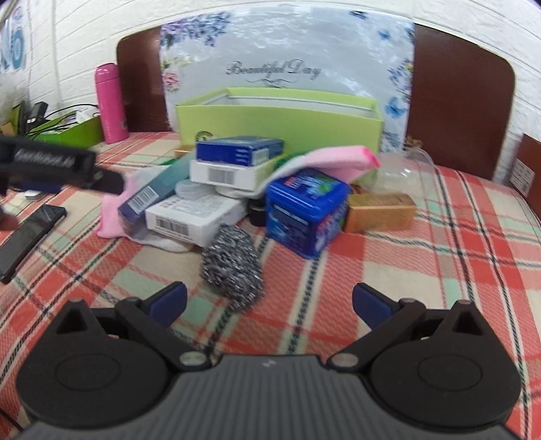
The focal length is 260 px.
The depth of the darker green tray at column 73, row 135 is 43.9 cm.
Measured in 3D, the distance from the flowered board at column 285, row 48 to the white carton at column 191, row 218 is 34.4 cm.
A straight line from the pink bottle at column 110, row 103 to the open light green box at column 278, row 124 would be 44.1 cm long.
